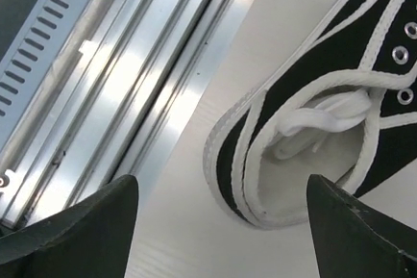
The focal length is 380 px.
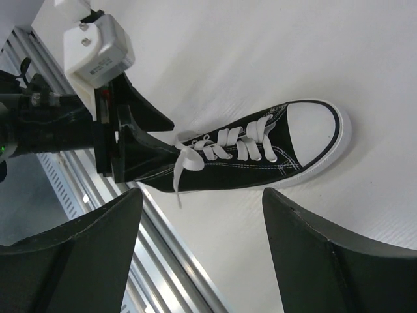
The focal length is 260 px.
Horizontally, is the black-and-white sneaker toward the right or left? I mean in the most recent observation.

Right

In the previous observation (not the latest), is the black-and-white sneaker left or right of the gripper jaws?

Right

